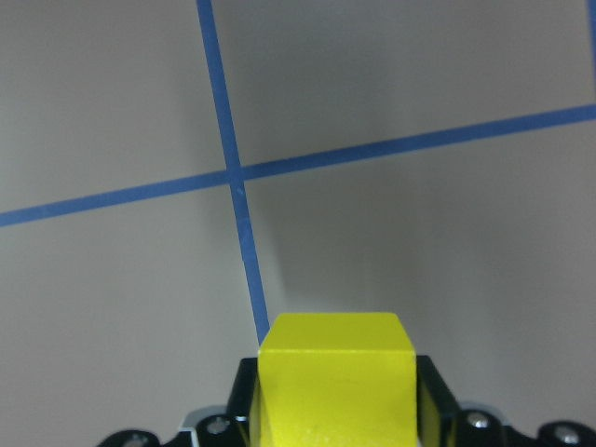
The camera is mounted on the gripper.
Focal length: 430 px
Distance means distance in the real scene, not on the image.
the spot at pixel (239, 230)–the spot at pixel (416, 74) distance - 6.1 inches
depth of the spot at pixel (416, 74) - 11.0 inches
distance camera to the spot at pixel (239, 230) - 11.5 inches
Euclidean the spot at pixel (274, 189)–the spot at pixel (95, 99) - 5.3 inches
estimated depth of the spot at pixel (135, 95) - 11.3 inches
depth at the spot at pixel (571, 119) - 10.9 inches
